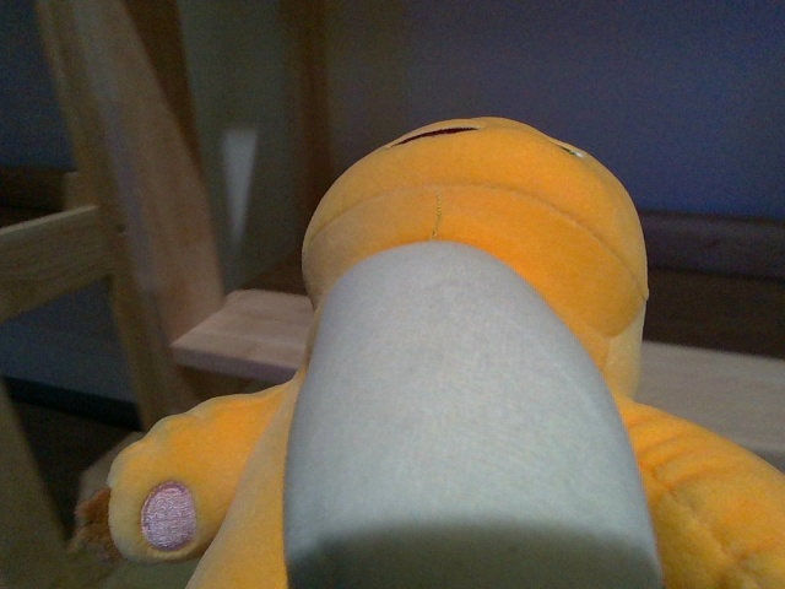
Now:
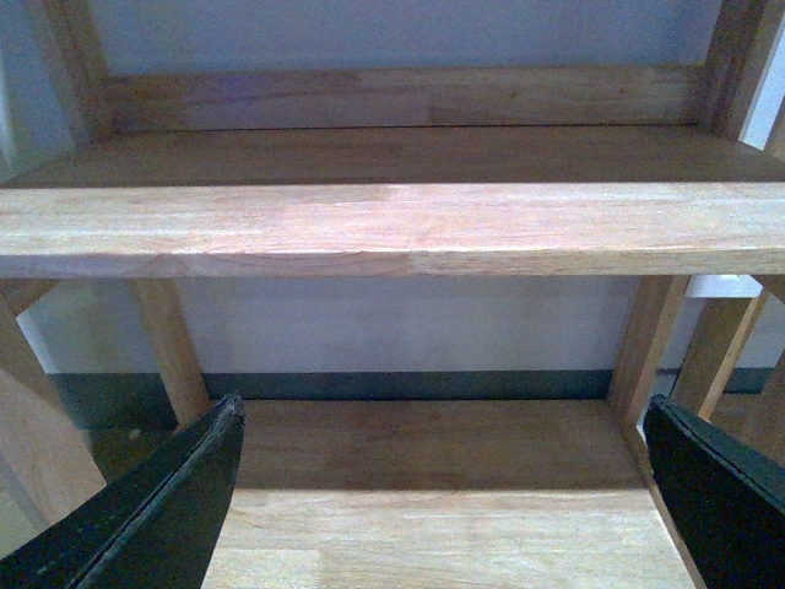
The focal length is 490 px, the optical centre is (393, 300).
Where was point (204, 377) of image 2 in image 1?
hidden
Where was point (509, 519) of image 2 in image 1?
out of view
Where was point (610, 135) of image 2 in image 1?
out of view
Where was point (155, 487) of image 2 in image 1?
on the gripper
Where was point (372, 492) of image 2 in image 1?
out of view
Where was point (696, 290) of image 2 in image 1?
out of view
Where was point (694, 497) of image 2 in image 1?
on the gripper
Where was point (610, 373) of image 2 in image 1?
out of view
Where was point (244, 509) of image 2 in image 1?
out of view
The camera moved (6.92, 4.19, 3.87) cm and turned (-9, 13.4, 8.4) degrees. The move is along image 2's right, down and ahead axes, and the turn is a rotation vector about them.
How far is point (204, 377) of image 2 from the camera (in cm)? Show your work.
In image 1: hidden, so can't triangulate
Depth by eye: about 76.8 cm
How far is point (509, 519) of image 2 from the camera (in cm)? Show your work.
In image 1: out of view, so can't triangulate
Depth by eye: about 60.0 cm
